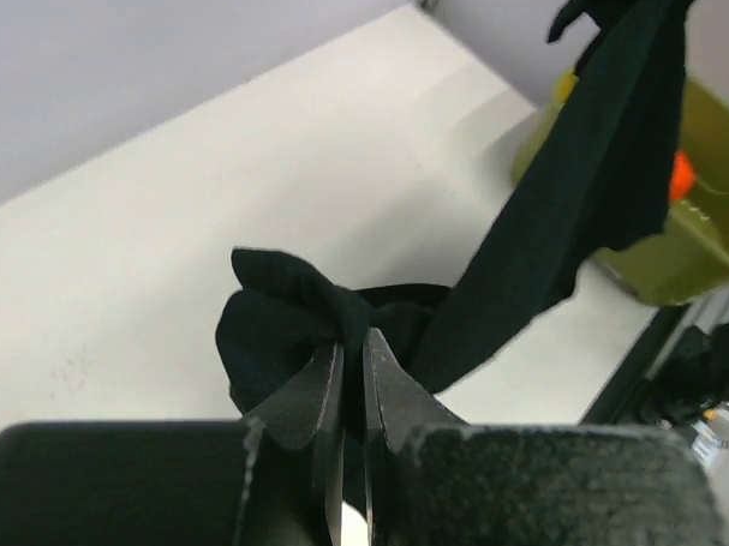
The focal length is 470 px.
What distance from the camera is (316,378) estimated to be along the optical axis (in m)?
0.10

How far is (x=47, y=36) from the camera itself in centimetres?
47.7

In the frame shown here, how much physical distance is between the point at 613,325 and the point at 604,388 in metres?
0.10

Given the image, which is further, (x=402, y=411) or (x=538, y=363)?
(x=538, y=363)

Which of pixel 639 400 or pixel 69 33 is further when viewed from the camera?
pixel 639 400

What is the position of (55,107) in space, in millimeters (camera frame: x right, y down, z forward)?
(-356, -191, 539)

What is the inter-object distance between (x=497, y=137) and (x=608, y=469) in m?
0.84

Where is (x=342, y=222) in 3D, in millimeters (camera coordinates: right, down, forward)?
(-30, -70, 663)

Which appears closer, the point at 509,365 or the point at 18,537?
the point at 18,537

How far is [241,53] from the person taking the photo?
69.2cm

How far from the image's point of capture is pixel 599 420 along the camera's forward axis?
0.62m

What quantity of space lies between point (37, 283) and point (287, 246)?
0.965ft

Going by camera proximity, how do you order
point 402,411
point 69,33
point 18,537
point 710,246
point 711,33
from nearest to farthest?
point 18,537
point 402,411
point 69,33
point 710,246
point 711,33

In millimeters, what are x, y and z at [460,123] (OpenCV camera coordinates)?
(162, -253, 801)

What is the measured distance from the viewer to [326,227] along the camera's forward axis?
65.4 cm

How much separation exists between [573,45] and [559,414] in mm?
637

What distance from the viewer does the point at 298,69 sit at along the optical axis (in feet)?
2.54

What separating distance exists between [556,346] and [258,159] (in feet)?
1.63

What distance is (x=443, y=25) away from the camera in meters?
0.99

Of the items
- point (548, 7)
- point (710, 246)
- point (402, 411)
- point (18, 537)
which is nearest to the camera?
point (18, 537)

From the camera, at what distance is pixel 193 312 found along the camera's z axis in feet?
1.84

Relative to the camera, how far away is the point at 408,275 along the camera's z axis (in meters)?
0.65

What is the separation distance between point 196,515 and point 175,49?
2.255 feet
